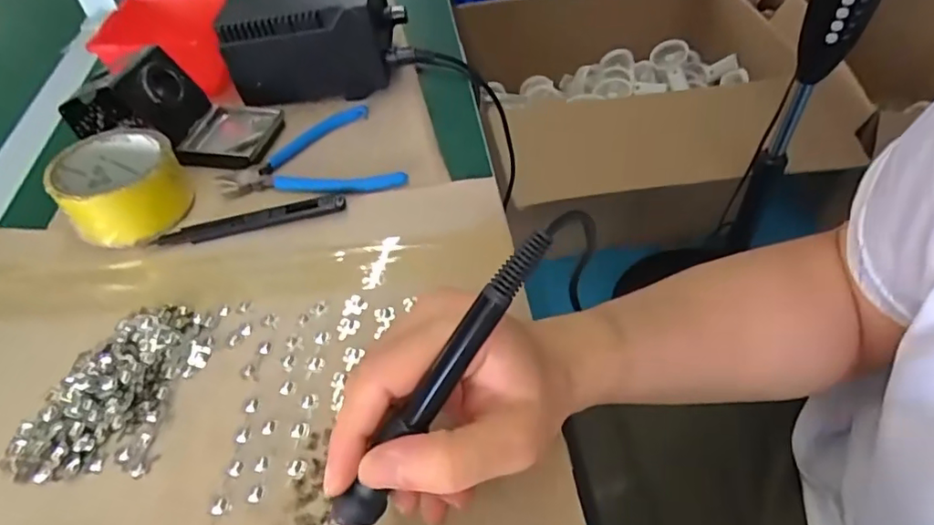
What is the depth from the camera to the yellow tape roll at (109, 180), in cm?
43.0
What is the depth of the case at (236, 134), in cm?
49.6
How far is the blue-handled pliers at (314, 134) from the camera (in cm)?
46.8
